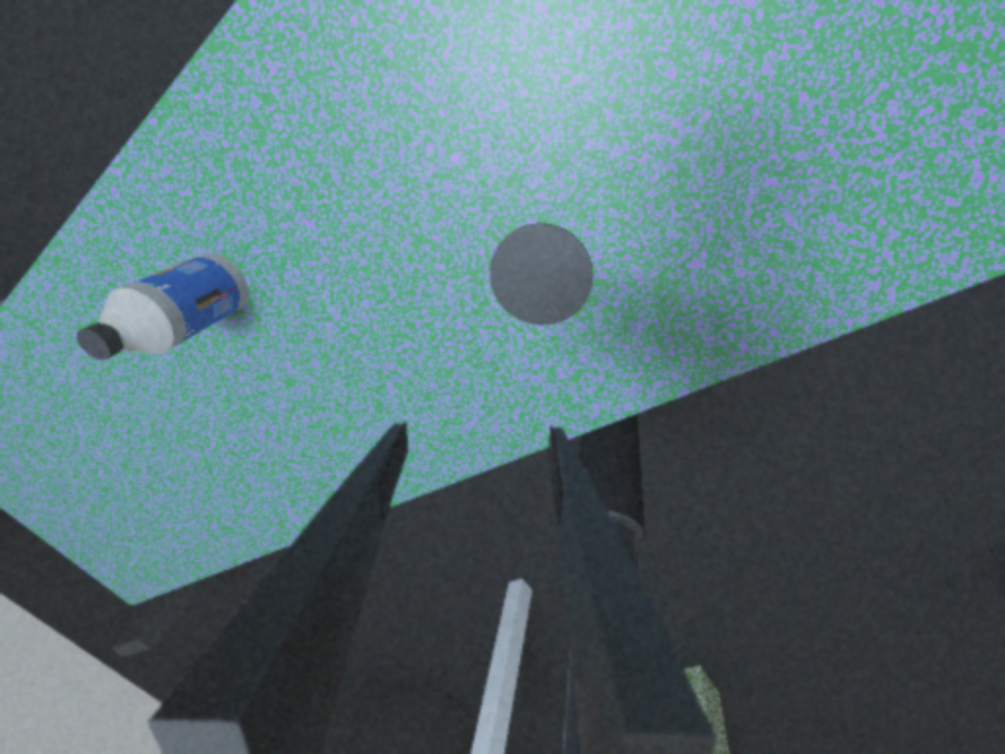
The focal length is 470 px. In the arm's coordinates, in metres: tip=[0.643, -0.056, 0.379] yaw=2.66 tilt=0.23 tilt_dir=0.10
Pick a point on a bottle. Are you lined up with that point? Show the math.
Bottle: at (165, 307)
Where the gripper would land: (559, 236)
Gap right in the picture ≈ -0.341 m
Gap up in the picture ≈ -0.066 m
Picture right, in the arm's axes = (cos(yaw), sin(yaw)) = (cos(2.66), sin(2.66)) = (-0.886, 0.463)
Picture up, in the arm's axes = (-sin(yaw), cos(yaw)) = (-0.463, -0.886)
Move = gap right × picture right + gap up × picture up = -0.341 × (-0.886, 0.463) + (-0.066) × (-0.463, -0.886) = (0.333, -0.099) m
Goal = tip + move = (0.643, -0.056) + (0.333, -0.099) = (0.976, -0.155) m
Length of the move = √(0.333² + (-0.099)²) = 0.347 m
Lined up (within 0.02 m)? 0.347 ≥ 0.02, so no
